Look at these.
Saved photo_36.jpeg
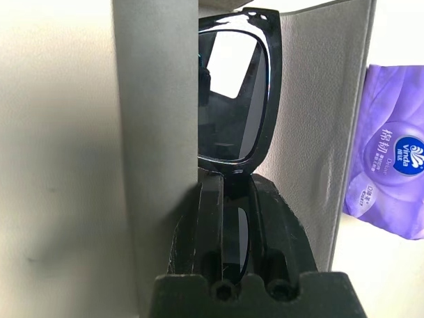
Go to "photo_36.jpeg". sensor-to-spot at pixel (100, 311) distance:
12cm.
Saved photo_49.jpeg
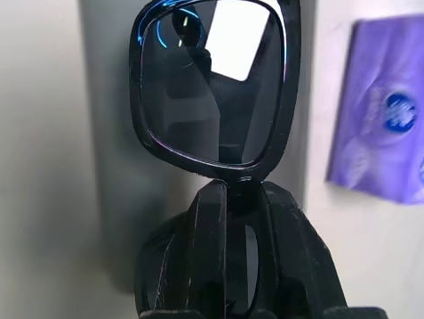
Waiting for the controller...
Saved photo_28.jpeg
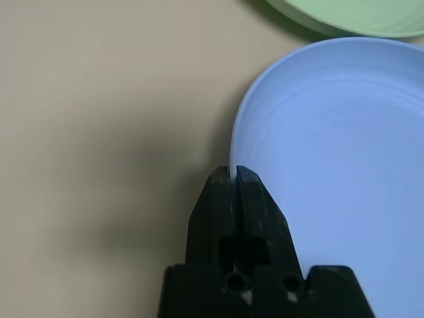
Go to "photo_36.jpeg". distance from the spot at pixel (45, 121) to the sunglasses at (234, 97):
7cm.
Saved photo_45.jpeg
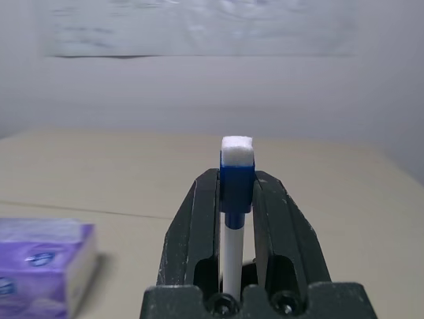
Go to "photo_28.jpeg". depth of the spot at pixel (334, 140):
14cm.
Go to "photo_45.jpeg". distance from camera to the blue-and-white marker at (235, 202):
12cm.
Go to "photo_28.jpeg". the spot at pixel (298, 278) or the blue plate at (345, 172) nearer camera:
The spot at pixel (298, 278).
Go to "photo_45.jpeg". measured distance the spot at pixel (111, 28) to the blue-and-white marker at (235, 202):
127cm.
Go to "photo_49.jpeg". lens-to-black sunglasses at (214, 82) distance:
11cm.
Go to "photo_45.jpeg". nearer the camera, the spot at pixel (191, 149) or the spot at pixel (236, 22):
The spot at pixel (191, 149).
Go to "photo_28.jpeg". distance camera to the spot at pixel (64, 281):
13cm.
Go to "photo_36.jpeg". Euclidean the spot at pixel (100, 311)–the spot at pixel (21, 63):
11cm.
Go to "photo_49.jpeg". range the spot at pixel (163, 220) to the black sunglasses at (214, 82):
10cm.
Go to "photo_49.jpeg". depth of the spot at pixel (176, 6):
10cm.
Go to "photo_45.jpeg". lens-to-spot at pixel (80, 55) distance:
125cm.
